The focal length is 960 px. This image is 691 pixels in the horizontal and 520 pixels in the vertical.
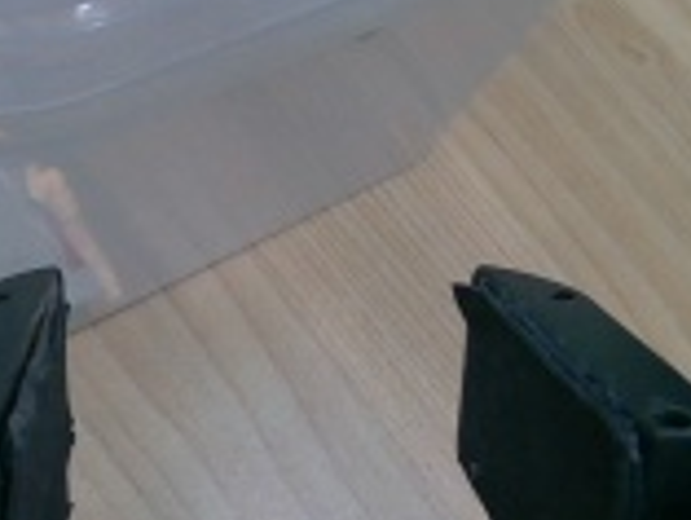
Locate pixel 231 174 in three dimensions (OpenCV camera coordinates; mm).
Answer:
(-23, -17, 191)

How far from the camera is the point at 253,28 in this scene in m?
0.14

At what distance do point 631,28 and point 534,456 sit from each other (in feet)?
0.86

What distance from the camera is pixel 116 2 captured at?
11.8 centimetres

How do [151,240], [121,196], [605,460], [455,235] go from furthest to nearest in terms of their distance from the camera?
[455,235], [151,240], [121,196], [605,460]

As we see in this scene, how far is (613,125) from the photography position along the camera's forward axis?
0.30 m

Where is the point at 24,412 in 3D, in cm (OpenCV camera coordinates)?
(-2.7, 1.3, 7.7)

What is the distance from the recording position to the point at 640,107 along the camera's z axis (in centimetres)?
30.9

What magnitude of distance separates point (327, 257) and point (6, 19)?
5.47 inches

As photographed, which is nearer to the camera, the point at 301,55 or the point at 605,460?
the point at 605,460

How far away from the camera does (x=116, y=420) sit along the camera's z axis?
0.655 ft

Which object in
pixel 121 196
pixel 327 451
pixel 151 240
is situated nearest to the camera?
pixel 121 196

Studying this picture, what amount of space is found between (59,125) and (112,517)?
0.330 ft

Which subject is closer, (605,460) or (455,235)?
(605,460)

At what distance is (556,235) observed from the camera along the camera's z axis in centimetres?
27.1

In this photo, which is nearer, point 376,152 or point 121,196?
point 121,196

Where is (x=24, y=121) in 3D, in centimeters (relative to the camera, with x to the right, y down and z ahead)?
(-4.0, -1.7, 11.4)

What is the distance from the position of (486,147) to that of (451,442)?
3.54 inches

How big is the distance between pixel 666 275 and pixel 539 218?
0.04 metres

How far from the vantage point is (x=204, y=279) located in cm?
22.4

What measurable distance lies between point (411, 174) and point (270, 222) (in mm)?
52

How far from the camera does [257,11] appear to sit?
13.4cm

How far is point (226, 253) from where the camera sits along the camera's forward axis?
0.23 m
